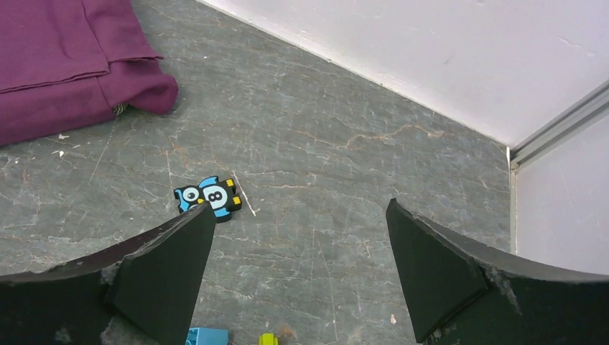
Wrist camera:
**Question:** Sideways move to line up with the cloth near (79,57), please.
A) 25.4 cm right
B) 25.4 cm left
**Answer:** B) 25.4 cm left

**Question:** How far must the end effector move forward until its tips are level with the cloth?
A) 24.3 cm
B) 13.5 cm
**Answer:** A) 24.3 cm

